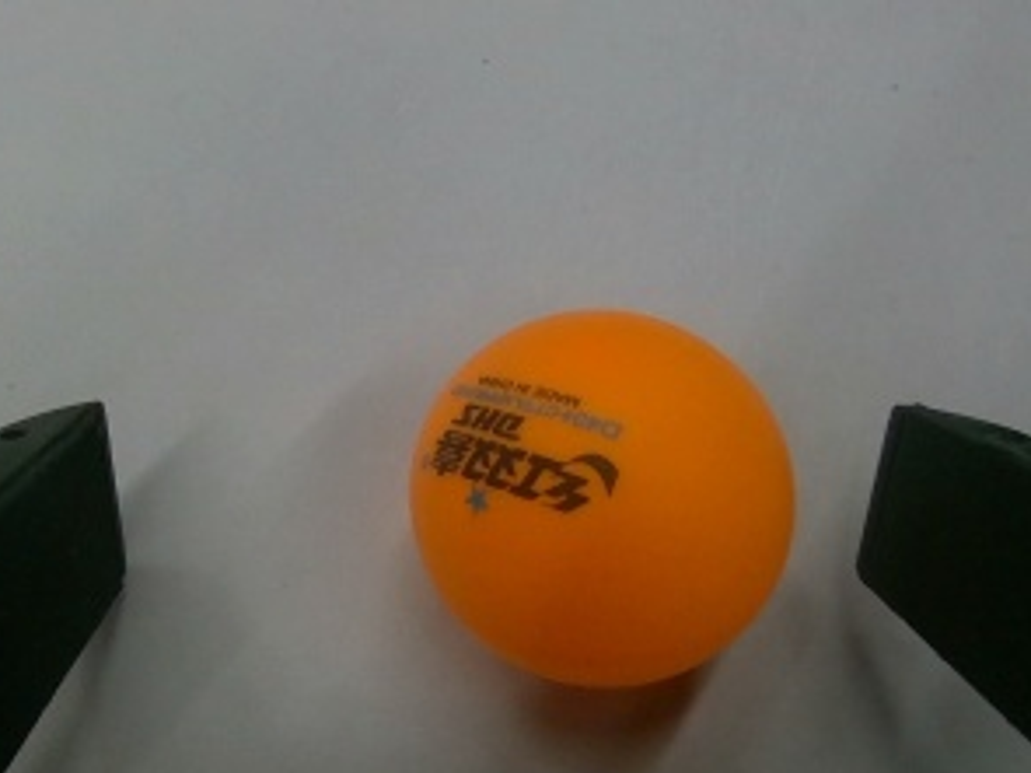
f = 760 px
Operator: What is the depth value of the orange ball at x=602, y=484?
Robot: 66mm
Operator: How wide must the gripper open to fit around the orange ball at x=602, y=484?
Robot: 36mm
